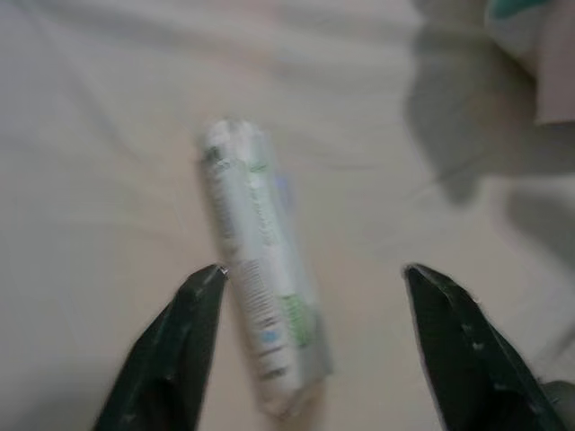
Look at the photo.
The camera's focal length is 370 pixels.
Q1. dist pixel x=322, y=58 to pixel x=244, y=183, in inches? No need to be exact.
A1. 4

Q2. Which object has the greater depth, pixel x=322, y=58 or pixel x=522, y=33?
A2. pixel x=322, y=58

Q3. From this vantage point, how far off is pixel x=456, y=180, in inches? No need to be exact.
A3. 8

Q4. How far is it from pixel x=255, y=83 over to pixel x=456, y=180, in inches? No need to be exact.
A4. 5

